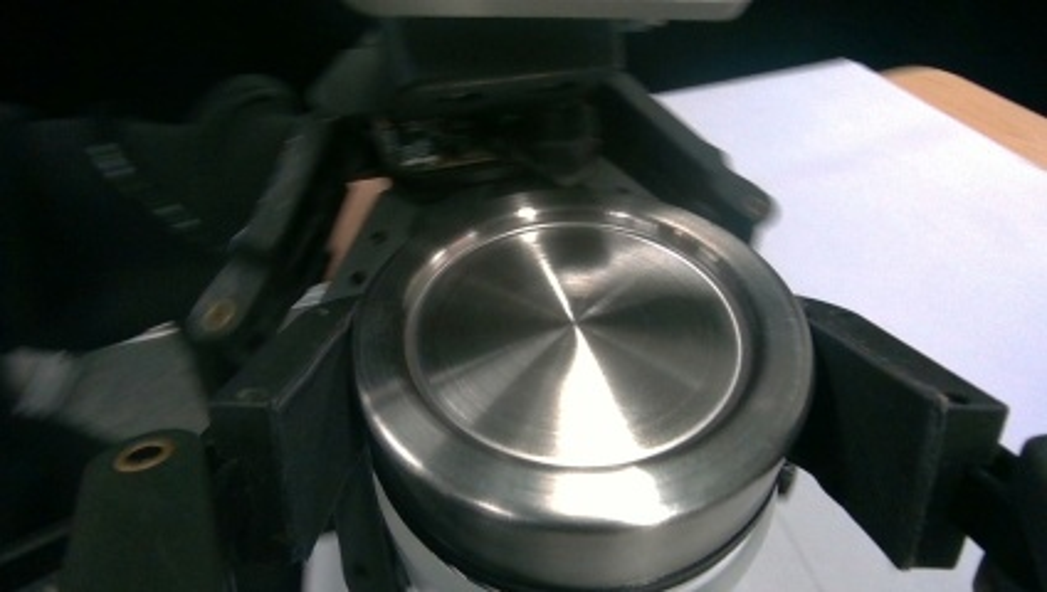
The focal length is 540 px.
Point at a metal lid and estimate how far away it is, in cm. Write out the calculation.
Pixel: (583, 344)
Edge pixels: (361, 390), (806, 390)
Span in pixels = 806 − 361 = 445 px
Physical span ≈ 5.8 cm
Depth = focal length × physical span ÷ span in pixels = 540 × 5.8 ÷ 445 = 7.0 cm
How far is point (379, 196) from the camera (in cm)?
12.3
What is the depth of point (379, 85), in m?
0.12
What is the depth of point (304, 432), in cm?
6.7
